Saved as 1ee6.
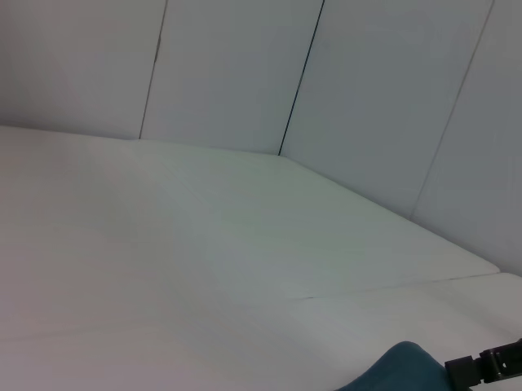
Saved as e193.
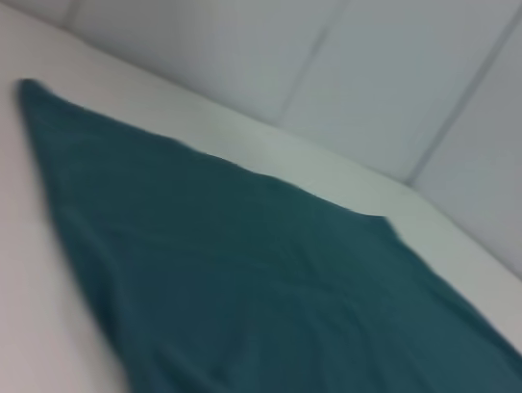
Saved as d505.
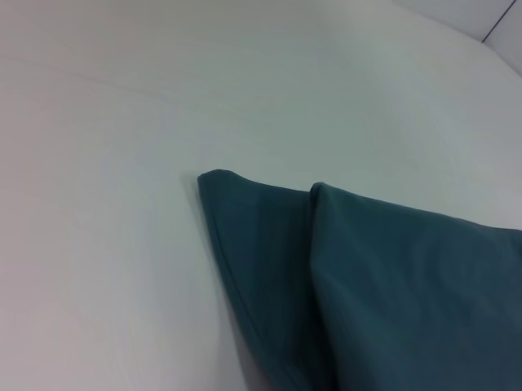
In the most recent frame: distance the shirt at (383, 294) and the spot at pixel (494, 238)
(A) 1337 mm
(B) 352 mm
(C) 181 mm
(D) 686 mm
(C)
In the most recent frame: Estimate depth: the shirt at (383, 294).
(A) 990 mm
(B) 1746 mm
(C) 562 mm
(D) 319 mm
(D)
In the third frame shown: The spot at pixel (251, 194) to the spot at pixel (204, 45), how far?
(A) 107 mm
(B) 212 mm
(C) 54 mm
(B)
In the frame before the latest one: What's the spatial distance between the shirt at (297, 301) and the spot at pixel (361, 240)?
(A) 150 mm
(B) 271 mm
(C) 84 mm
(B)
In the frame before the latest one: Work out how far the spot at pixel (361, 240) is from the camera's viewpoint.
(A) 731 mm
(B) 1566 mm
(A)
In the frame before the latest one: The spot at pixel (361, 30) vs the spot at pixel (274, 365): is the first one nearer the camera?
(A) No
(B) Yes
(A)
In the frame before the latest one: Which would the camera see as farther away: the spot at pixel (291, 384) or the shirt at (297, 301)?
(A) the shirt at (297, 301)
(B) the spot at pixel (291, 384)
(A)
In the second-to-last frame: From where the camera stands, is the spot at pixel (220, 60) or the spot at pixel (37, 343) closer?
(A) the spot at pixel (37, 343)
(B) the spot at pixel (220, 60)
(A)
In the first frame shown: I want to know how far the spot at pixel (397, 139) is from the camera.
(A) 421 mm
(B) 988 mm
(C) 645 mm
(B)
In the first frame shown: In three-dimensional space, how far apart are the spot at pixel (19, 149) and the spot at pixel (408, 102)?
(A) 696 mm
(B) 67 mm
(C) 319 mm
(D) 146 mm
(A)
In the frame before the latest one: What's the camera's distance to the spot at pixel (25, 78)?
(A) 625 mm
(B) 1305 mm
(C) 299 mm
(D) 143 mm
(A)
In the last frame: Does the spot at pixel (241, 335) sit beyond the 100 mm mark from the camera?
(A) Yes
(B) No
(A)
